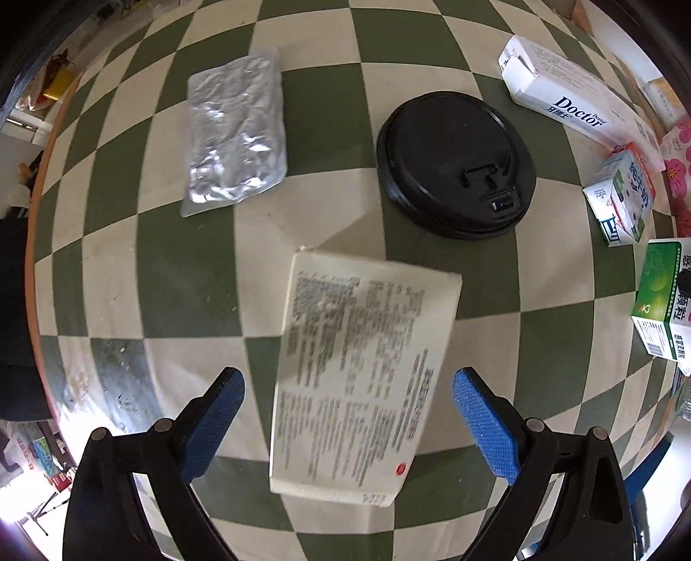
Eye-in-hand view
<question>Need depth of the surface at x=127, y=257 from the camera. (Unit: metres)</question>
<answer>approximately 0.120 m</answer>
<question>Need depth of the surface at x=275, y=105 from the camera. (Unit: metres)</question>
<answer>approximately 0.113 m</answer>
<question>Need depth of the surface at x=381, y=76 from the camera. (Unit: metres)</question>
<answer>approximately 0.113 m</answer>
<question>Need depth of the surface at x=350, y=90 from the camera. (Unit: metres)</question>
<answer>approximately 0.114 m</answer>
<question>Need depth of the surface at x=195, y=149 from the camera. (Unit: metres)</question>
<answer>approximately 0.116 m</answer>
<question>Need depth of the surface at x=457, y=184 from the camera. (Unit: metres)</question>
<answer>approximately 0.105 m</answer>
